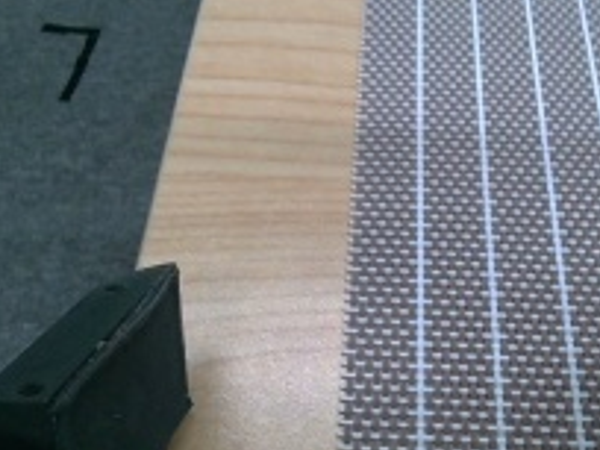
Quick one: depth of the point at (377, 360) (centimetres)? Number only.
10.4
Need the farther of the point at (148, 77) and the point at (566, 45) from the camera.
point at (148, 77)
Need the farther of the point at (19, 398) and the point at (242, 430) from the camera.
point at (242, 430)
does the point at (33, 310) sit further than 200 cm away from the lens
Return a boolean.
False
Let me check the distance from the point at (19, 398) to the point at (242, 430). Report lengths in centimetres. Number only.
4.5
